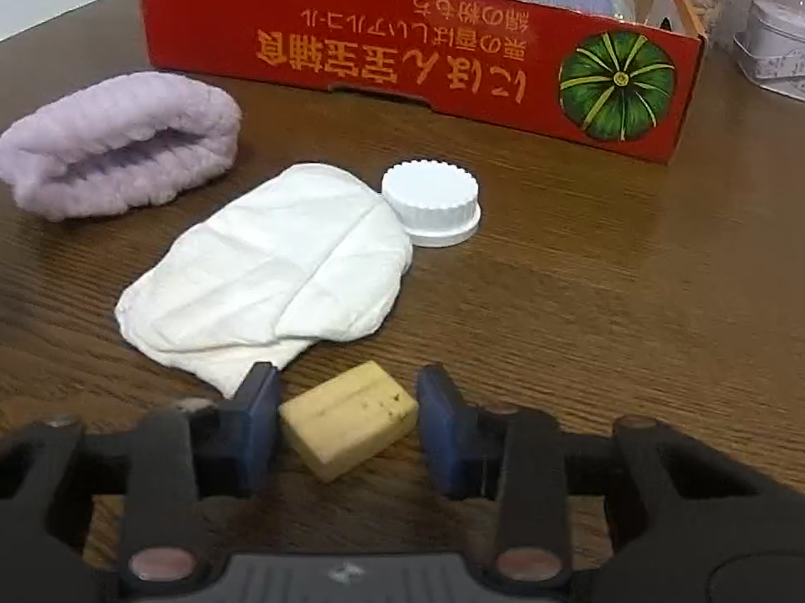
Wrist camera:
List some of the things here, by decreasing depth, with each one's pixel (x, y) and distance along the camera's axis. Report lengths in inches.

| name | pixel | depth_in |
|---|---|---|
| white plastic cap | [436, 202] | 9.1 |
| white cloth | [313, 253] | 8.2 |

